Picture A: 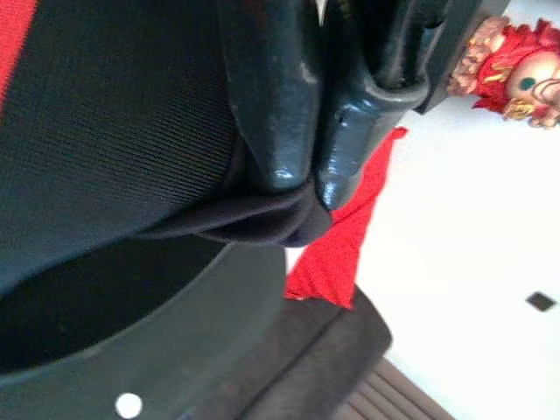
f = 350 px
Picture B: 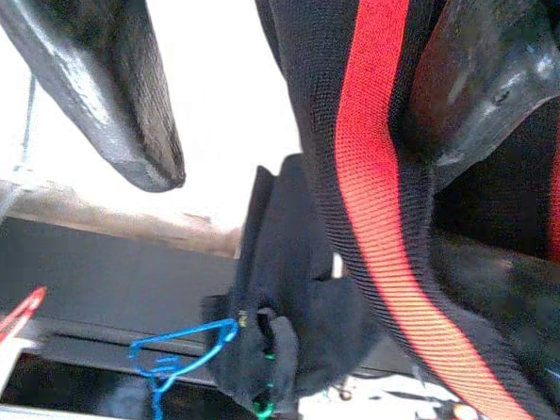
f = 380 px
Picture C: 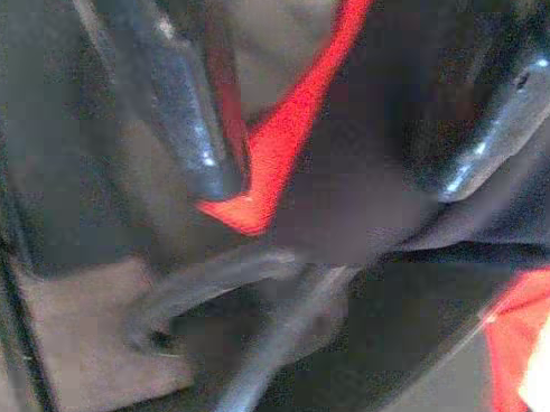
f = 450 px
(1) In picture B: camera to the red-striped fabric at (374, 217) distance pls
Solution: 7.4 centimetres
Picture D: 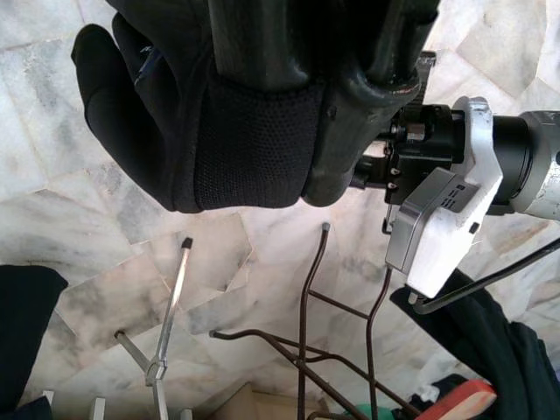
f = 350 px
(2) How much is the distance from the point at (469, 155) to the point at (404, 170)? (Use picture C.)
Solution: 2.9 centimetres
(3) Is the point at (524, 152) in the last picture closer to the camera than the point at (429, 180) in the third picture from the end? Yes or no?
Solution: No
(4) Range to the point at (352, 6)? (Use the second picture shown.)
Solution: 8.6 centimetres
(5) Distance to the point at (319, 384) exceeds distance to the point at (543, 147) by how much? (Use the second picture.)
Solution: 56.3 centimetres
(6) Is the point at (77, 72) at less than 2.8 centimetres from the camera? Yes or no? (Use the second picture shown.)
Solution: No
